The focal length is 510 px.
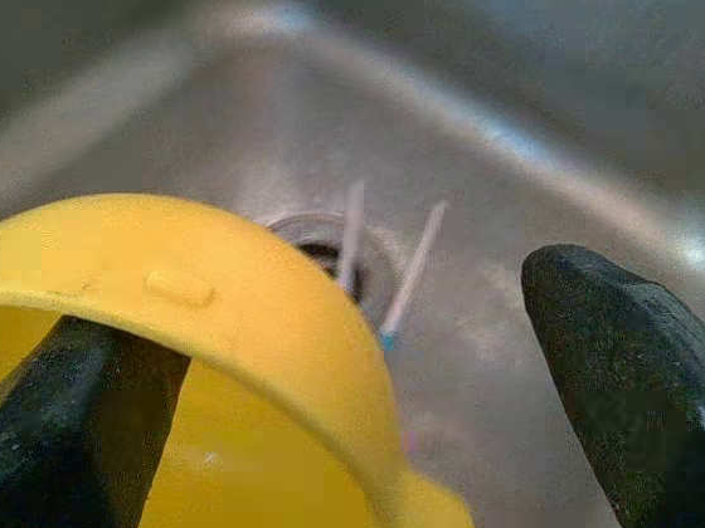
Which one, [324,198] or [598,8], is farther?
[324,198]

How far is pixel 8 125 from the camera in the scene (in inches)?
10.34

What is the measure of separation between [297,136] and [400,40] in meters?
0.086

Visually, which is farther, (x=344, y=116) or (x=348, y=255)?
(x=344, y=116)

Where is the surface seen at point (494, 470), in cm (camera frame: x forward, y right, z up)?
(23.3, 6.4, -9.4)

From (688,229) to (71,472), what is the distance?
29.6 cm

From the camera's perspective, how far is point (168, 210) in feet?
0.280

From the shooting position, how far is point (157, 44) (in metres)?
0.304

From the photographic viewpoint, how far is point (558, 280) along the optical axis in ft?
0.286

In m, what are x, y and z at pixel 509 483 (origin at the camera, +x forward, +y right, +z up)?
(0.231, 0.070, -0.099)

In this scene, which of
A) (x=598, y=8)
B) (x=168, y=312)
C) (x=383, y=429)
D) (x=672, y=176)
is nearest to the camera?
(x=168, y=312)

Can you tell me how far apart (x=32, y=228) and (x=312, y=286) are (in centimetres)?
4.5

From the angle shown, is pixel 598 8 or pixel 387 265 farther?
pixel 387 265

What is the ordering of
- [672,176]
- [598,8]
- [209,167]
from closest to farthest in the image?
[598,8] < [672,176] < [209,167]

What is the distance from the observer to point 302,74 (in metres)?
0.327

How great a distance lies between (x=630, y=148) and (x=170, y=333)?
0.874ft

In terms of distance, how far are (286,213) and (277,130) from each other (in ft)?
0.196

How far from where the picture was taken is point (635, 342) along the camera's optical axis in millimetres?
67

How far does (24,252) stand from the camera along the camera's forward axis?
7.0 cm

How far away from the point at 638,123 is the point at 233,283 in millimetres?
244

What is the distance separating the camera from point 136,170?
11.35 inches

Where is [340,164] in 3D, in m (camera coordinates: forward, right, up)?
(0.303, -0.008, 0.061)

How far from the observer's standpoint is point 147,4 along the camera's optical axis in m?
0.288
